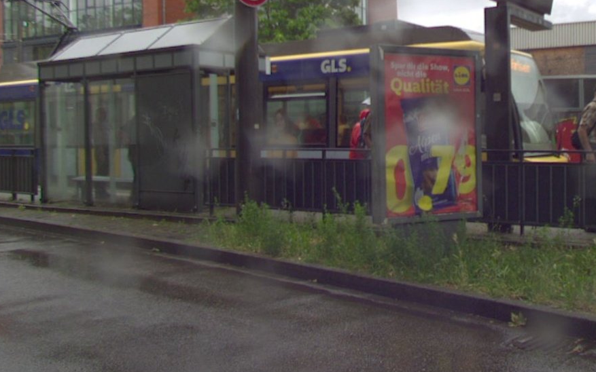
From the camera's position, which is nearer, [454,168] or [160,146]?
[454,168]

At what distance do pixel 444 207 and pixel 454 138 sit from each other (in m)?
0.75

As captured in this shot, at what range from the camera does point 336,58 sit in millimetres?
12220

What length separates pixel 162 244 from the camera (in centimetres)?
941

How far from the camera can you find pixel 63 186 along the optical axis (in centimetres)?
1312

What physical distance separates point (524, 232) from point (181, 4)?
35.6 meters

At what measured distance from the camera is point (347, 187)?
29.9 ft

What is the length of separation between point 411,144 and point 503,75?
158 centimetres

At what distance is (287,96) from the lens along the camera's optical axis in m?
14.3

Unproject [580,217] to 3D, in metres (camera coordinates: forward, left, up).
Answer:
(7.25, -3.14, -0.36)

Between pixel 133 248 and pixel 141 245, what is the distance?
0.49 feet

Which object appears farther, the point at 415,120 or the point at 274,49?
the point at 274,49

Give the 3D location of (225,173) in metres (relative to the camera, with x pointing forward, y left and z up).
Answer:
(10.46, 1.04, 0.20)

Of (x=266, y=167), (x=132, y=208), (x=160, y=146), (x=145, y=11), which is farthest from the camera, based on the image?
(x=145, y=11)

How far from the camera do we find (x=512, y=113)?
7671mm

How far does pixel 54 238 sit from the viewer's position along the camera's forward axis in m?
11.4

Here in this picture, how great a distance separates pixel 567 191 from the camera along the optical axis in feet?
23.9

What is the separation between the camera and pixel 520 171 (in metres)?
7.59

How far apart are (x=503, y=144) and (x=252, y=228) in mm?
3325

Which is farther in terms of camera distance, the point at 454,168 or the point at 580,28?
the point at 580,28

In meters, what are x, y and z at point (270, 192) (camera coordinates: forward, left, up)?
(9.91, 0.37, -0.08)

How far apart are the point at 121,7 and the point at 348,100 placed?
1307 inches

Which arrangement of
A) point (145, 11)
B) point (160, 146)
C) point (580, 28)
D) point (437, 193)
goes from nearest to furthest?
point (437, 193), point (160, 146), point (580, 28), point (145, 11)
